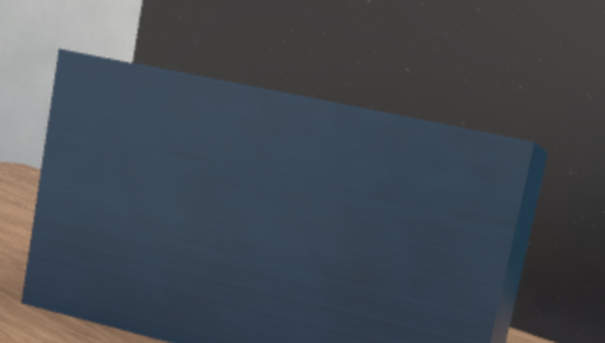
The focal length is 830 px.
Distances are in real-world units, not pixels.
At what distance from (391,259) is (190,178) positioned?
17.8 cm

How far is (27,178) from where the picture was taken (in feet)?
5.202

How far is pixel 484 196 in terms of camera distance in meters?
0.618

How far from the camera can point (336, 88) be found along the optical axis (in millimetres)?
1542

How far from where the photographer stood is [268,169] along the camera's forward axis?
67.3cm

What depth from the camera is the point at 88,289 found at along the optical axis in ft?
2.376

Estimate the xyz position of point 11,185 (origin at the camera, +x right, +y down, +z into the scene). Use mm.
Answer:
(-481, 26, 1457)

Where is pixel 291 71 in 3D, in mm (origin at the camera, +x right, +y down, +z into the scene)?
(-19, -190, 1624)

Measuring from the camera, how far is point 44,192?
0.737m

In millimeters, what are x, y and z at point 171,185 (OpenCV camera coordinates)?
(-106, 12, 700)

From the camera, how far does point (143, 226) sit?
0.708 m

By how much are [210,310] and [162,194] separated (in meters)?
0.103

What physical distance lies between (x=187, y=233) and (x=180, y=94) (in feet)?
0.369

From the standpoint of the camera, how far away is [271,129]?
67.2 centimetres

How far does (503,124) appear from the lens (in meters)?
1.297
